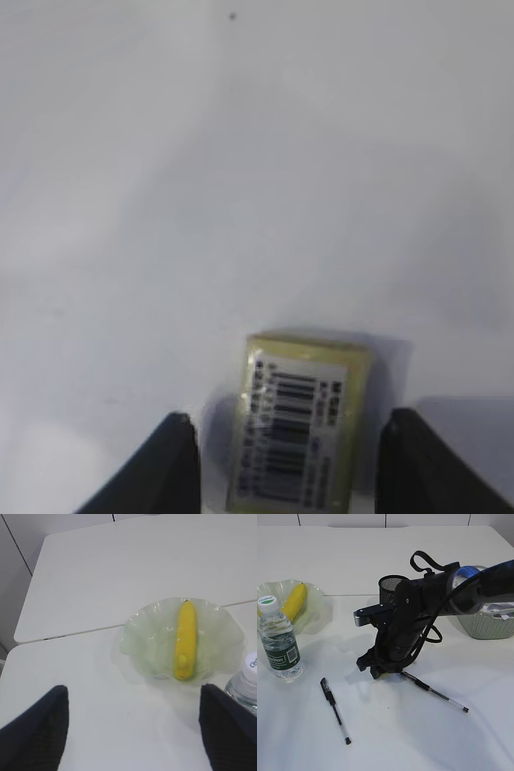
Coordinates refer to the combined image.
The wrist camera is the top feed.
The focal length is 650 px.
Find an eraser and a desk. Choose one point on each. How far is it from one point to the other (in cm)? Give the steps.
Eraser: pixel (300, 428), depth ≈ 10.9 cm
Desk: pixel (64, 160), depth ≈ 12.7 cm
Difference in the image plane ≈ 6.7 cm
Depth difference = 12.7 - 10.9 = 1.8 cm
Distance = √(difference in the image plane² + depth difference²) = √(6.7² + 1.8²) = 6.9 cm
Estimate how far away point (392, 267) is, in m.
0.120
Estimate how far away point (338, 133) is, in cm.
12.1
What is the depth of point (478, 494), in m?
0.087
